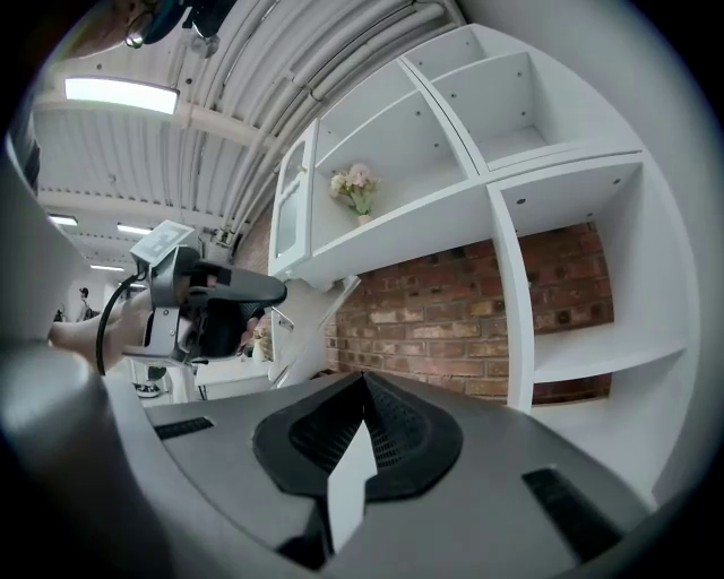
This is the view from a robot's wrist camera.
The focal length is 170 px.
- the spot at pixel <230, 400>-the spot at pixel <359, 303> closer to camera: the spot at pixel <230, 400>
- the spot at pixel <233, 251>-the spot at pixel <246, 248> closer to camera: the spot at pixel <246, 248>
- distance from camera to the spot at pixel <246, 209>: 1.9 meters
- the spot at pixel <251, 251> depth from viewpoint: 2.1 meters
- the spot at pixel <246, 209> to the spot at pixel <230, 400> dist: 2.6 meters
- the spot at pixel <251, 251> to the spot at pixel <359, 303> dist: 2.2 meters
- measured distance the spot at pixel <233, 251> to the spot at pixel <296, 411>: 4.2 meters
